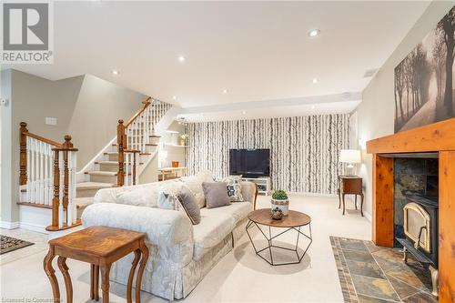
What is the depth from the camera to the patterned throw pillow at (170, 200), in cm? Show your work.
Edge pixels: (157, 204), (180, 204)
True size across the line of sight ≈ 22.7 cm
Apparent size = 180 − 157 = 23 px
Focal length ≈ 220 px
Distance from the camera = focal length × true size / apparent size = 220 × 22.7 / 23 = 217.1 cm
